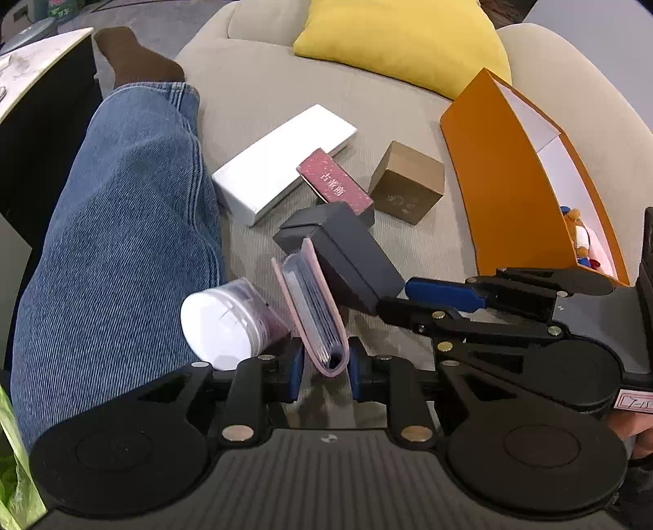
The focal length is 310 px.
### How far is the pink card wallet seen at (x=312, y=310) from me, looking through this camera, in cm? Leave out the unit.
13.6

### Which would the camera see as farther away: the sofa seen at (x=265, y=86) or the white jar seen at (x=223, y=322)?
sofa

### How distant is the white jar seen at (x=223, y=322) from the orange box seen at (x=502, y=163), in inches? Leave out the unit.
12.4

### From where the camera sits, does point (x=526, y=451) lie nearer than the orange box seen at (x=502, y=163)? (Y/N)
Y

